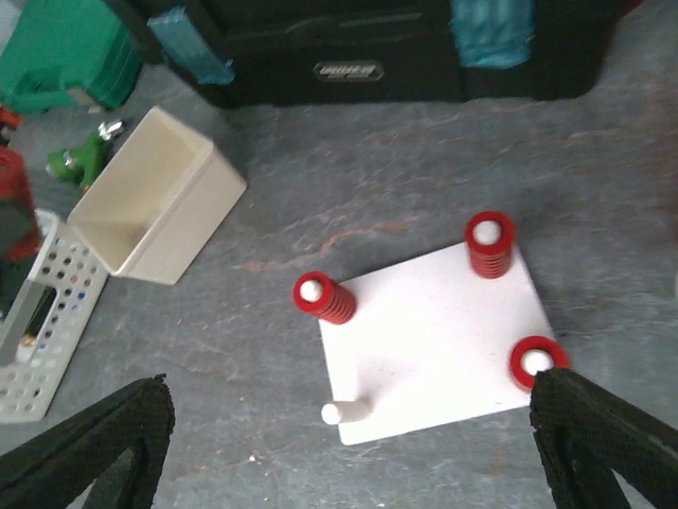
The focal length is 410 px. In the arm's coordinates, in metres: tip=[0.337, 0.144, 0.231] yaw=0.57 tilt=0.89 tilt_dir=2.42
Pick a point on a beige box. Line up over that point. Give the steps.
Beige box: at (167, 188)
Where the gripper would land: (443, 407)
Gap right in the picture ≈ -0.273 m
Gap up in the picture ≈ 0.224 m
Picture right, in the arm's axes = (cos(yaw), sin(yaw)) = (cos(0.57), sin(0.57)) = (0.842, 0.540)
Picture up, in the arm's axes = (-sin(yaw), cos(yaw)) = (-0.540, 0.842)
Move = gap right × picture right + gap up × picture up = -0.273 × (0.842, 0.540) + 0.224 × (-0.540, 0.842) = (-0.351, 0.041) m
Target = tip + move = (0.337, 0.144) + (-0.351, 0.041) = (-0.014, 0.185) m
Distance to move = √((-0.351)² + 0.041²) = 0.353 m
Lined up before the move (within 0.02 m)? 0.353 ≥ 0.02, so no
